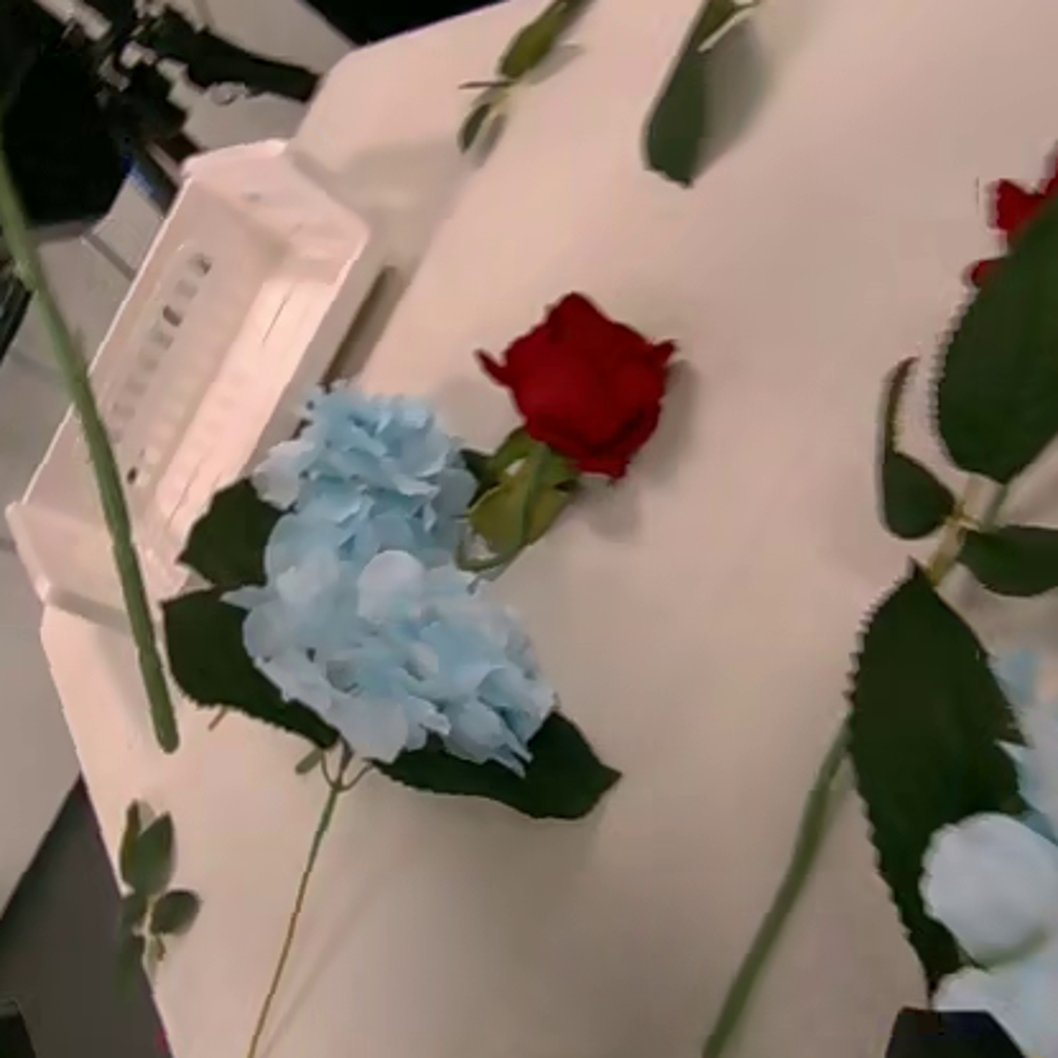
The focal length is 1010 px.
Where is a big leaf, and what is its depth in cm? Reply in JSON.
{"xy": [926, 730], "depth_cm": 23.7}
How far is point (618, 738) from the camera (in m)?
0.402
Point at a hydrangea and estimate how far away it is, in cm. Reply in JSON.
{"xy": [386, 656], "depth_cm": 40.8}
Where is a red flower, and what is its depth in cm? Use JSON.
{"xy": [590, 388], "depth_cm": 43.0}
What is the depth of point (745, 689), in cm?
36.4
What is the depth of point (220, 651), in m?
0.466
